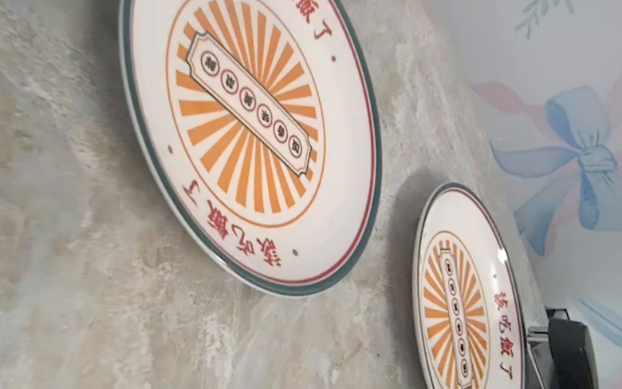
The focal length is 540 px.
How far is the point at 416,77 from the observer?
0.431 m

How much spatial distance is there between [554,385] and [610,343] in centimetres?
20.3

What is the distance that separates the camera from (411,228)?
38.2cm

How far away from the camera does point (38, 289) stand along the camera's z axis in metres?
0.164

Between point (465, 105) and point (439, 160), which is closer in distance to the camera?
point (439, 160)

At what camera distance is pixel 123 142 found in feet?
0.656

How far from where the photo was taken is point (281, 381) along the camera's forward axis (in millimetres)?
250

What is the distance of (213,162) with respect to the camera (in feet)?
0.758

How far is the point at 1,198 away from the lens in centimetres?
15.9

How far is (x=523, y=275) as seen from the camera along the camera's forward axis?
54.5 centimetres

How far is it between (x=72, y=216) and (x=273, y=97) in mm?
126

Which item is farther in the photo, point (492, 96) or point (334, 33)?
point (492, 96)

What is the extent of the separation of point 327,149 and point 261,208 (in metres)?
0.067

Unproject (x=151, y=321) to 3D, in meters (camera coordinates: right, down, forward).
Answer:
(-0.060, 0.044, 0.198)

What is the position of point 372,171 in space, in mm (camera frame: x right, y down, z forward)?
(34, -13, 317)

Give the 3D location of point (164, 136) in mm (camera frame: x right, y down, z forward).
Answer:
(-58, -21, 203)

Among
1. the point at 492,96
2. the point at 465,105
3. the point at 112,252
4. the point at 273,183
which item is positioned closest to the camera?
the point at 112,252

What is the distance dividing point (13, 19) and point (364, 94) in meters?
0.205

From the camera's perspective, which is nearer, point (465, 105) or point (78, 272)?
point (78, 272)

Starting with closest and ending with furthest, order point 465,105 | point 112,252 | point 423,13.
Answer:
point 112,252 → point 423,13 → point 465,105

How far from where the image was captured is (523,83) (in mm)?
566

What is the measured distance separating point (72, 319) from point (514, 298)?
382 millimetres

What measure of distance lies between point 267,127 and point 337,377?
12.5 cm
